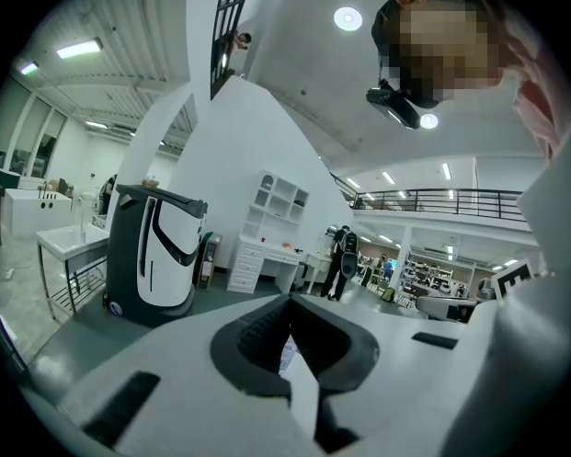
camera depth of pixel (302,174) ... 106in
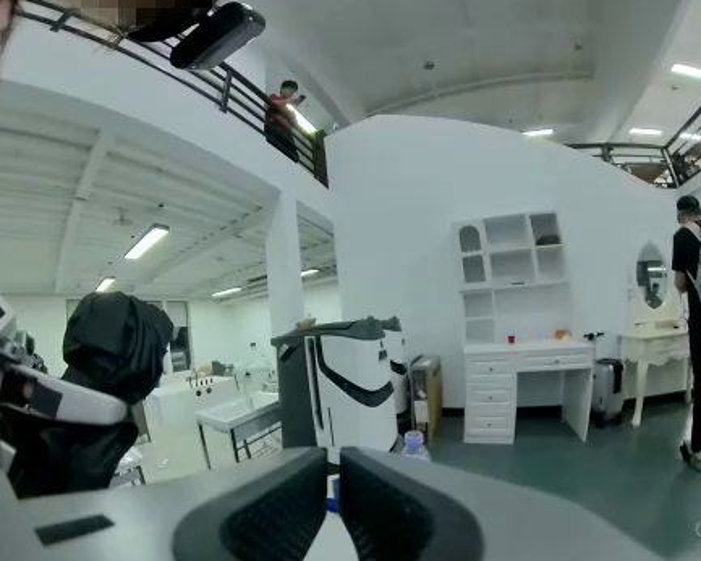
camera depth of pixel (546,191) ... 82in
